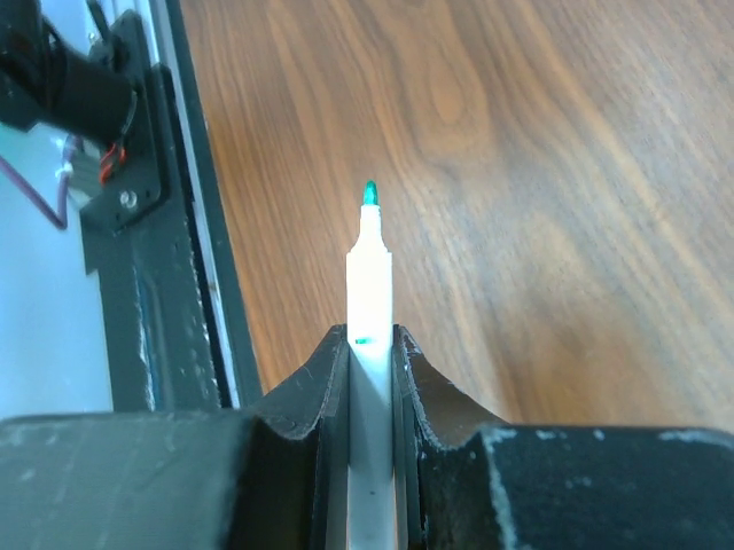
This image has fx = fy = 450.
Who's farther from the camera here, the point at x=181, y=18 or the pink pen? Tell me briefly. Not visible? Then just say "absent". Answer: absent
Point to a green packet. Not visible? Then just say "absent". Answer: absent
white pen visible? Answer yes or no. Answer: yes
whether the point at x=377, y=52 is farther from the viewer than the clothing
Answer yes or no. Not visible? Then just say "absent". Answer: absent
